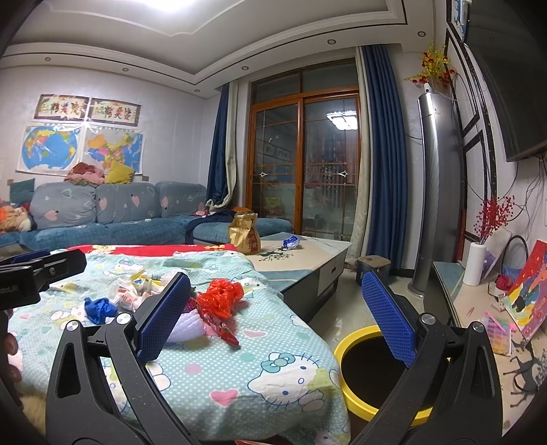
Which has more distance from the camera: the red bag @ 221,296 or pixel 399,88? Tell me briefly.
Pixel 399,88 lies farther out.
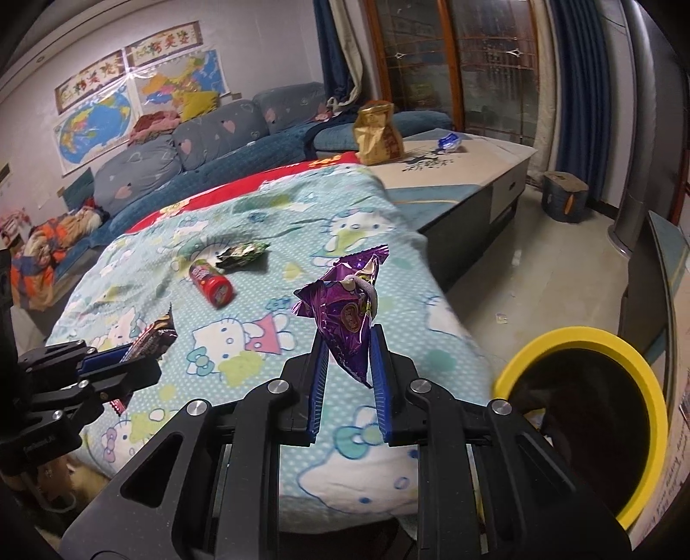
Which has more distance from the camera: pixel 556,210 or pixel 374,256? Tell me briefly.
Pixel 556,210 lies farther out.
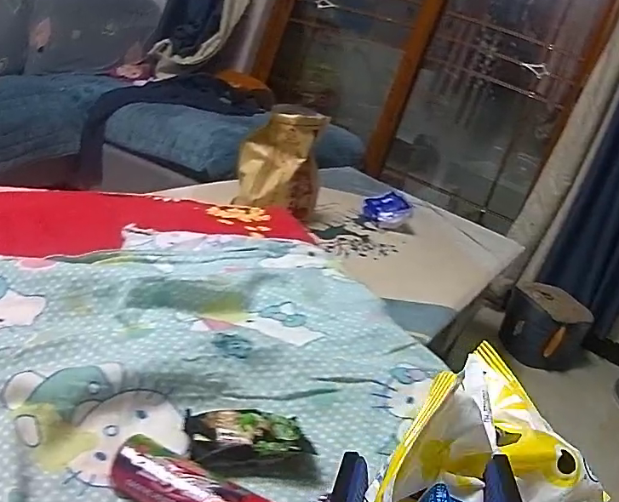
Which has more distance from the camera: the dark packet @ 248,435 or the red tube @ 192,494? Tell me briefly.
The dark packet lies farther out.
